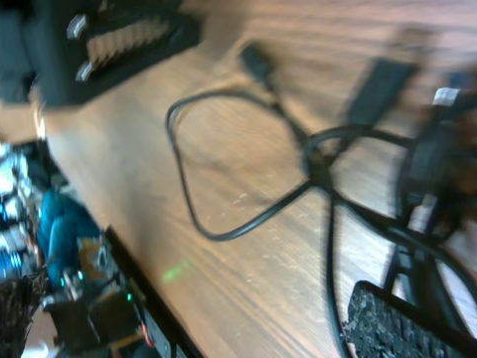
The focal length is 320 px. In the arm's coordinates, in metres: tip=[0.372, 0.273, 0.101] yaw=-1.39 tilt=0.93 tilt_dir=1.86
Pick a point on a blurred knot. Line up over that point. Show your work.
Blurred knot: at (424, 170)
Going straight down, the gripper lands at: (376, 185)
Offset right in the picture ≈ 0.016 m
Offset up in the picture ≈ 0.015 m
Picture right, in the arm's axes = (cos(yaw), sin(yaw)) = (cos(-1.39), sin(-1.39)) = (0.180, -0.984)
Picture up, in the arm's axes = (-sin(yaw), cos(yaw)) = (0.984, 0.180)
Move = offset right × picture right + offset up × picture up = 0.016 × (0.180, -0.984) + 0.015 × (0.984, 0.180) = (0.018, -0.013) m
Target = tip + move = (0.372, 0.273) + (0.018, -0.013) = (0.390, 0.260) m
Length of the move = √(0.018² + (-0.013)²) = 0.022 m
Lined up to begin with (within 0.02 m)? 0.022 ≥ 0.02, so no
